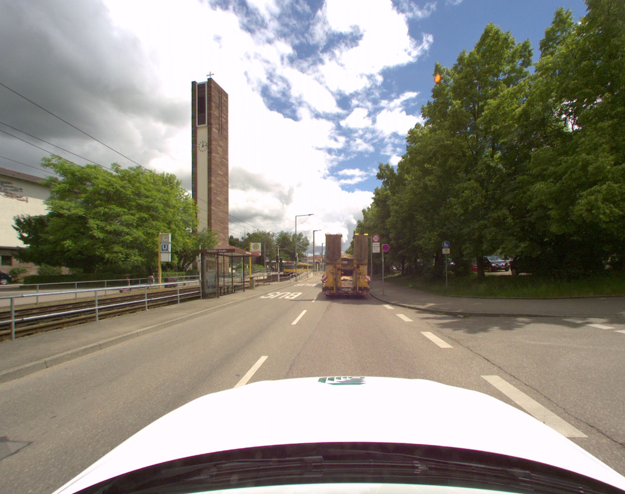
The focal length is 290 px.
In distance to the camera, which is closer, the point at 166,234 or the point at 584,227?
the point at 584,227

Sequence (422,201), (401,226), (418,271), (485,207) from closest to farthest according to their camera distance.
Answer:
(485,207), (422,201), (401,226), (418,271)

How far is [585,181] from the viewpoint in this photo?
951 cm

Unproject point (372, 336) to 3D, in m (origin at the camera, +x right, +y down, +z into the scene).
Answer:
(1.44, 2.08, 6.55)

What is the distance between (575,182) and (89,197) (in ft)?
96.6

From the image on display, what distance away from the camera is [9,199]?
4319 cm

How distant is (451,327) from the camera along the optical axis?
715 cm

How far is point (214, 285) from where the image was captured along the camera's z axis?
46.4 ft

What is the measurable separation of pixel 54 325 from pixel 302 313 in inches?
283

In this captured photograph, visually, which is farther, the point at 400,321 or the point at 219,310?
the point at 219,310

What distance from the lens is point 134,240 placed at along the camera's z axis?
2422cm

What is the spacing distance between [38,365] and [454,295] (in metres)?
14.7

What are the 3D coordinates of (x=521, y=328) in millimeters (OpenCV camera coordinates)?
(5080, 1949, 6420)

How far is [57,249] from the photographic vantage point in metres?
23.6

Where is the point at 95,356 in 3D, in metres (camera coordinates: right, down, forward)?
(-3.84, 1.94, 5.38)

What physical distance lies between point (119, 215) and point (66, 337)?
65.8 feet

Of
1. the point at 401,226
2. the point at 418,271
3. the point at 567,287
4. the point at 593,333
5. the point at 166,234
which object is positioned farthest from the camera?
the point at 418,271

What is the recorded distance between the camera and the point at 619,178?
747cm

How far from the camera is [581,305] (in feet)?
26.5

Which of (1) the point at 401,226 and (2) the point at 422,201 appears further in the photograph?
(1) the point at 401,226

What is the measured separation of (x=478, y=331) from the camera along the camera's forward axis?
647 centimetres

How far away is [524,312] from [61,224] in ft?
98.9

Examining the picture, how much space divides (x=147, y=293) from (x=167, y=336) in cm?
1670
